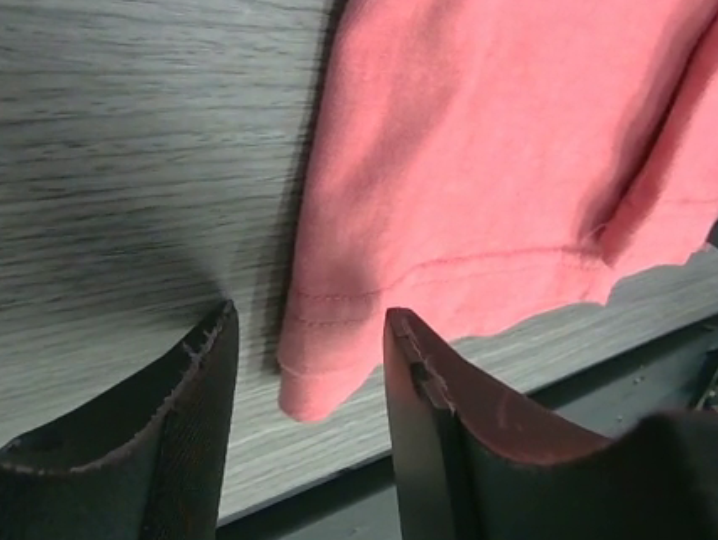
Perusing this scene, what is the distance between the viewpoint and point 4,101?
0.318 feet

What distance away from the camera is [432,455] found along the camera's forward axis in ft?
0.275

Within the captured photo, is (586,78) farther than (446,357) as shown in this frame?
Yes

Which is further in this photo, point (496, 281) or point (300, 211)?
point (496, 281)

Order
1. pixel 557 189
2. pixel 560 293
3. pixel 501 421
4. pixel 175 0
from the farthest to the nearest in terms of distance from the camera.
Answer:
pixel 560 293
pixel 557 189
pixel 175 0
pixel 501 421

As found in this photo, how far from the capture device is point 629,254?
0.234m

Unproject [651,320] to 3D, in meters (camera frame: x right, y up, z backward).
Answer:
(0.144, -0.024, -0.333)

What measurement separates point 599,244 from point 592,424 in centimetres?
14.2

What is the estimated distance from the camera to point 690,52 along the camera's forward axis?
0.208m

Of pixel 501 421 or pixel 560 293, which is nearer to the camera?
pixel 501 421

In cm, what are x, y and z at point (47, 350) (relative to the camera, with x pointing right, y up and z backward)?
(-6.0, -1.6, -12.5)

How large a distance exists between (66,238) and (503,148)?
0.112m

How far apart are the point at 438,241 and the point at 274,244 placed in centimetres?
4.9

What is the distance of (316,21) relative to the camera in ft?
0.406

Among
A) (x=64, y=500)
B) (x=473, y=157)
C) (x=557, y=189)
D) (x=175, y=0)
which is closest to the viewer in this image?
(x=64, y=500)

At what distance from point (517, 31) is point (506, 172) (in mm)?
39

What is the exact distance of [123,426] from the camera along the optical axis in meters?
0.078

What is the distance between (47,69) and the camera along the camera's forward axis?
98 millimetres

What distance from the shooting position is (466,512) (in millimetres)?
68

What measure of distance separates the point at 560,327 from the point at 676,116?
0.305 ft

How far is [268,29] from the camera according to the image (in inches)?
4.66

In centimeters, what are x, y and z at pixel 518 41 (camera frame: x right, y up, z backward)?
(3.9, 5.5, -15.9)
